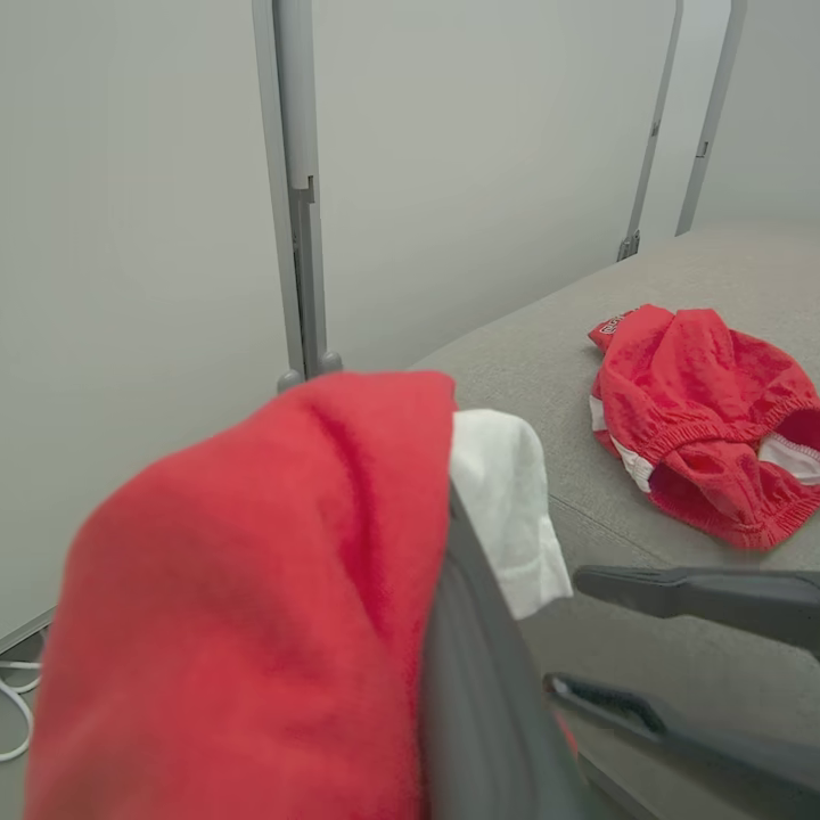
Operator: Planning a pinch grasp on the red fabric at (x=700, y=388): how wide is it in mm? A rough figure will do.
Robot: 212 mm.
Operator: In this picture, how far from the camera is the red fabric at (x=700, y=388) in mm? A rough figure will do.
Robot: 445 mm.
